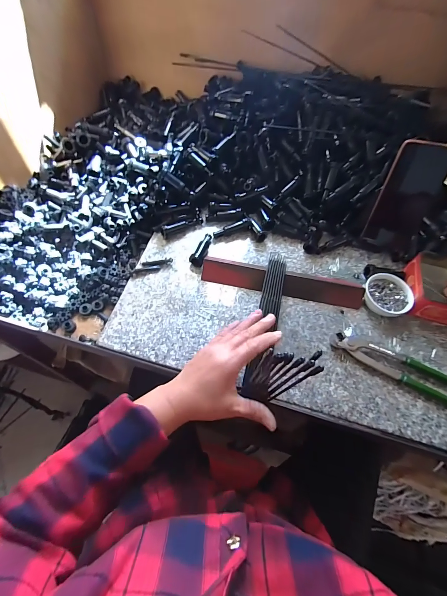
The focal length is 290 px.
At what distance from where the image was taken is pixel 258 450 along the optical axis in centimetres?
103.7

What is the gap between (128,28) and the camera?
59.8cm

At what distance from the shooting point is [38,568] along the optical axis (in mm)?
231

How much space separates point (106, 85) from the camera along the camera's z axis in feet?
2.20

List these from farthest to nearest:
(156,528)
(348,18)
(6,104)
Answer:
(348,18) > (6,104) > (156,528)

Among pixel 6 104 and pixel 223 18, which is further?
pixel 223 18

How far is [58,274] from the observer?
0.46 metres

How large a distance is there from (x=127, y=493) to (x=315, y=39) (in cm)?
84.6

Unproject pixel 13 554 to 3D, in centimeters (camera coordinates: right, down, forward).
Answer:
(-18.4, 22.5, 24.4)

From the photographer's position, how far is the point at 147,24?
583mm

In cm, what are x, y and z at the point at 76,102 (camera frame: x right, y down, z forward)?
(-31.6, -42.0, 61.4)

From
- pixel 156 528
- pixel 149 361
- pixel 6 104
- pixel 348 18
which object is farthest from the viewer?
pixel 348 18

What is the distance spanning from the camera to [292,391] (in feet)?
1.30

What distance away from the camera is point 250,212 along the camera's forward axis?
1.803 ft

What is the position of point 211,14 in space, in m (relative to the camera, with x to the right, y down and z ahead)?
(-0.024, -0.528, 0.538)

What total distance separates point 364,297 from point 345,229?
150 mm

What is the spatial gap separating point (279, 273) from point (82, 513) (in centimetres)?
38.0

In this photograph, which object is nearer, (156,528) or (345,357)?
(156,528)

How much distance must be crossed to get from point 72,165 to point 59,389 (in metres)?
1.04

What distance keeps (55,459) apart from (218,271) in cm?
32.5

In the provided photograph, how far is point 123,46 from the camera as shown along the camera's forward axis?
0.63 metres

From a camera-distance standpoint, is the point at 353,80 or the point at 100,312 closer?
the point at 100,312

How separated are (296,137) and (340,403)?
0.48 metres
